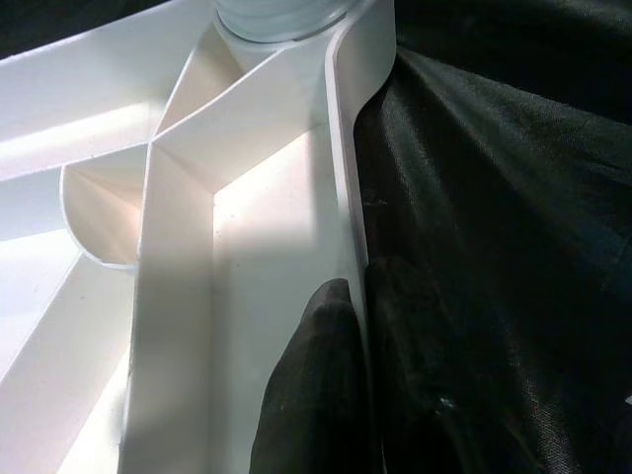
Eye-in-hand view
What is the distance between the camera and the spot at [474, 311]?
about 11 centimetres

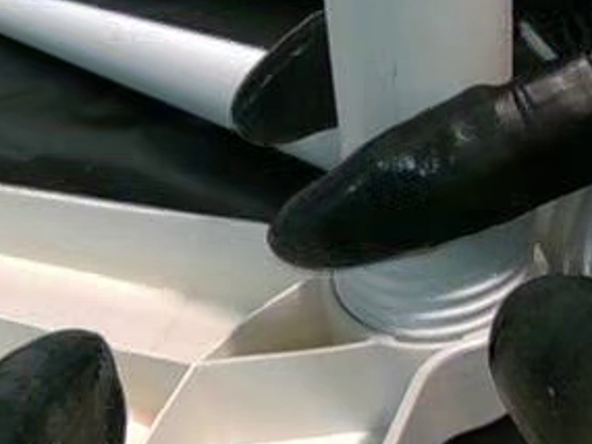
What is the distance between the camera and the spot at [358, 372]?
about 18 centimetres

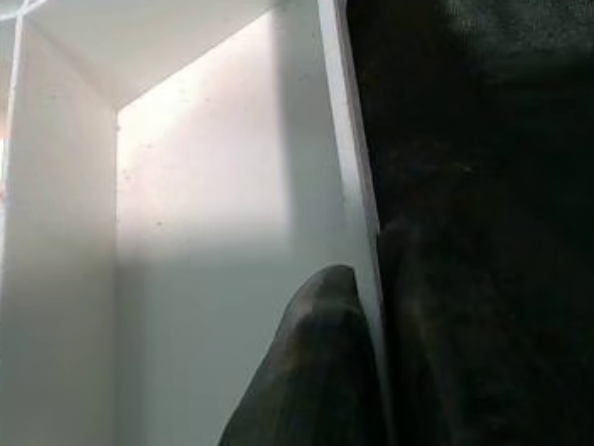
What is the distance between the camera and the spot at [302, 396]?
about 7 centimetres

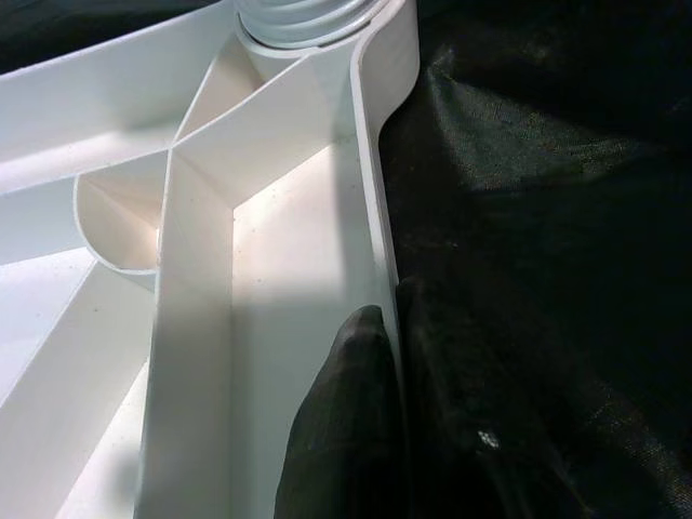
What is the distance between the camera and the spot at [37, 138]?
about 21 centimetres

